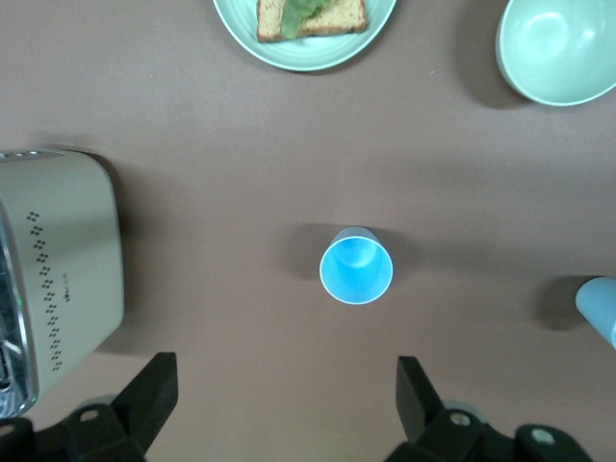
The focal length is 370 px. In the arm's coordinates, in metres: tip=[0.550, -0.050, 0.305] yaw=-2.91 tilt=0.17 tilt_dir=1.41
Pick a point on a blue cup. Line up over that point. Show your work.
Blue cup: pixel (356, 269)
Where the gripper would land: (319, 223)
Gap right in the image ≈ 0.047 m
Gap up in the image ≈ -0.057 m
Image right, in the arm's axes = (cos(yaw), sin(yaw)) = (cos(-2.91), sin(-2.91)) = (-0.973, -0.230)
Image up, in the arm's axes = (-sin(yaw), cos(yaw)) = (0.230, -0.973)
Move = gap right × image right + gap up × image up = 0.047 × (-0.973, -0.230) + (-0.057) × (0.230, -0.973) = (-0.059, 0.045) m
New position = tip + move = (0.550, -0.050) + (-0.059, 0.045) = (0.491, -0.005) m
Length of the move = √((-0.059)² + 0.045²) = 0.074 m
Already lined up (within 0.02 m)? 0.074 ≥ 0.02, so no
